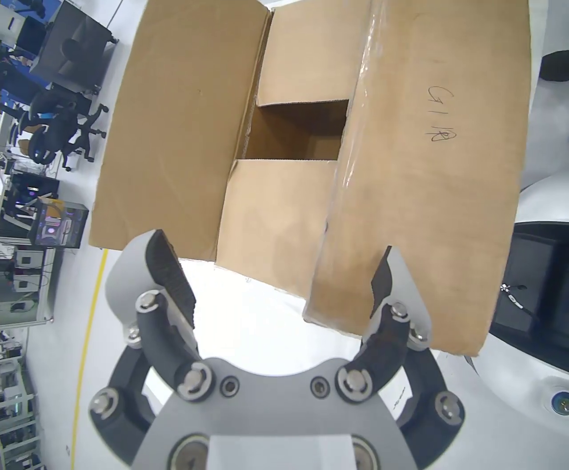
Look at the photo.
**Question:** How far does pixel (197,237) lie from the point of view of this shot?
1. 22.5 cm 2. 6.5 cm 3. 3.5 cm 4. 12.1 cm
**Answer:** 1.

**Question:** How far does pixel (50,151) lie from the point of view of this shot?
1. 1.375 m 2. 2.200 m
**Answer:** 2.

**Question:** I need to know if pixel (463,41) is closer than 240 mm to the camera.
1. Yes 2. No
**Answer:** 1.

